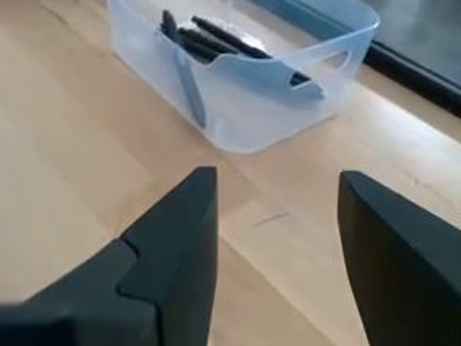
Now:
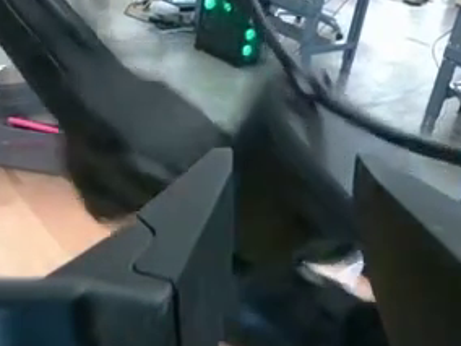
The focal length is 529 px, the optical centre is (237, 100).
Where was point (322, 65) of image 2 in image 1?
out of view
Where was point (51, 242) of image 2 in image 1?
[8, 40]
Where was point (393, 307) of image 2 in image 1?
on the gripper
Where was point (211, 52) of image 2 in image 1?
out of view
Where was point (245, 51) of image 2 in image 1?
out of view
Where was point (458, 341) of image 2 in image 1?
on the gripper
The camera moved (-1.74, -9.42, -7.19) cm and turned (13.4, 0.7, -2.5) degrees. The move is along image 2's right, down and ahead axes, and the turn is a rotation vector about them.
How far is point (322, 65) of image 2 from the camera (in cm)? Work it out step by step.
Same point in image 1: out of view, so can't triangulate
Depth by eye ~ 393.5 cm
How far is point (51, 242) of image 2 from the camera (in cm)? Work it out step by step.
Same point in image 1: (8, 40)
Lens distortion: small
With the camera's turn undone = (8, 40) rotated by (-13.4, -0.7, 2.5) degrees = (1, 154)
Parallax in y = 154 - 242 = -88 px
Pixels from centre = 154 - 100 = 54 px
Depth = (focal length * move down - pixels from centre * move ahead) / parallax = (529 * (-9.42) - 54 * (-7.19)) / (-88) = (-4983.18 - (-388.26)) / (-88) = -4594.92 / (-88) = 52.2 cm
